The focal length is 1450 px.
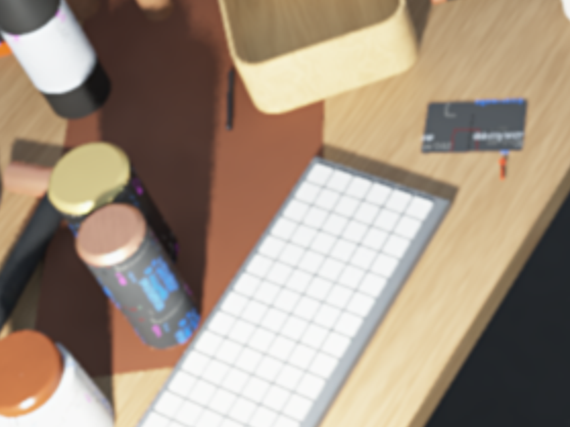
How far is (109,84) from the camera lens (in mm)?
1342

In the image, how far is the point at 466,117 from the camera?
1.209 meters

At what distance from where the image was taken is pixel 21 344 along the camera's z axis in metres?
1.071

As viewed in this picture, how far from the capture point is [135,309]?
3.638 ft

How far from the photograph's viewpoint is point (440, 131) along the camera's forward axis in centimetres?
120.8

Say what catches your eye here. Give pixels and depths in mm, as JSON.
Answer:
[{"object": "jar", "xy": [43, 401], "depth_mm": 1047}]

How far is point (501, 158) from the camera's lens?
46.28 inches
